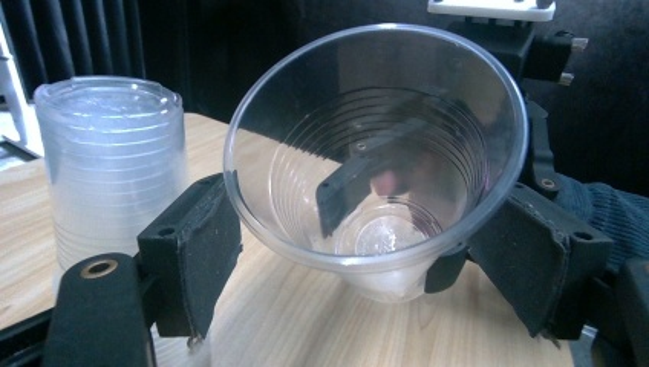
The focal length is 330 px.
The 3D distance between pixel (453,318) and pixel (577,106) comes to 0.98m.
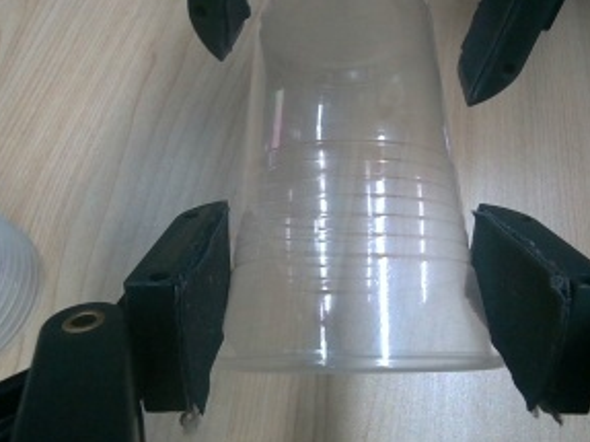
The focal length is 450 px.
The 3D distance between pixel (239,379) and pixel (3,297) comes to 0.09m.
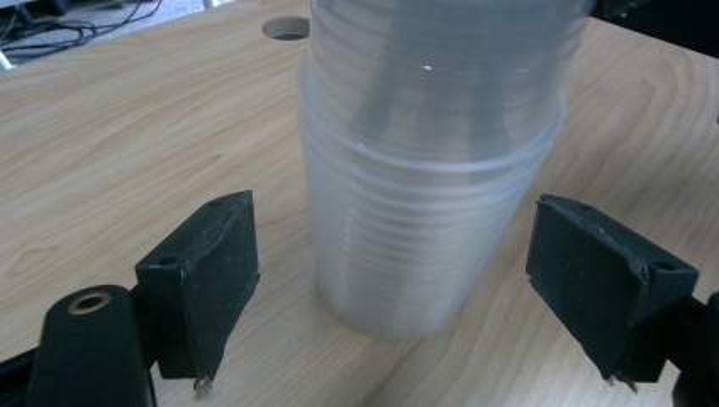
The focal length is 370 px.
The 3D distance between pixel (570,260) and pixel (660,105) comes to 0.28m.
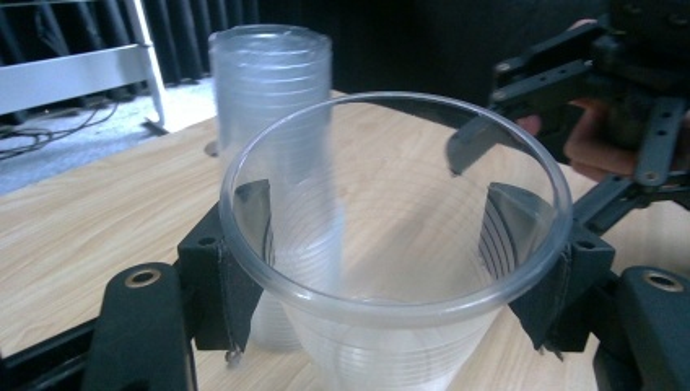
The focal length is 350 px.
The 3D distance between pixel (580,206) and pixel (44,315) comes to 0.33m.
